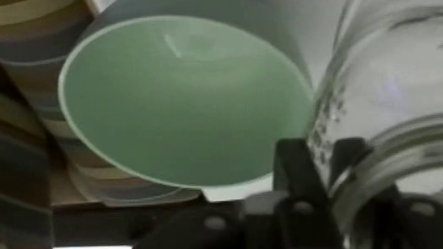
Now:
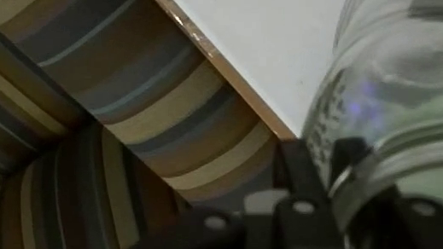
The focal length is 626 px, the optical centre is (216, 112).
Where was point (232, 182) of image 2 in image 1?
[31, 32]
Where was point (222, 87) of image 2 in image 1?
out of view
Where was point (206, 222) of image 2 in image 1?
on the gripper
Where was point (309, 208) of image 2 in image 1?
on the gripper
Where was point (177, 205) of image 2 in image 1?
out of view
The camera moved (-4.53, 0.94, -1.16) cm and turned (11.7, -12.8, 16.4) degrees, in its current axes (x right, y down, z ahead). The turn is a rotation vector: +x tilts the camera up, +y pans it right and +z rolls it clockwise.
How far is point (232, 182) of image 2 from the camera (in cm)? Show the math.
In image 1: (31, 32)
Lens distortion: small
Corrected for the turn = (31, 32) rotated by (-11.7, 12.8, -16.4) degrees = (178, 194)
Disparity in x = 178 - 232 = -54 px
Pixels from centre = 178 - 216 = -38 px
Depth = (focal length * move right - pixels from centre * move ahead) / disparity = (626 * (-4.53) - (-38) * (-1.16)) / (-54) = (-2835.78 - 44.08) / (-54) = -2879.86 / (-54) = 53.3 cm
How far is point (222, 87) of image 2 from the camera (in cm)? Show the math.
In image 1: out of view, so can't triangulate
Depth by eye: about 47.8 cm
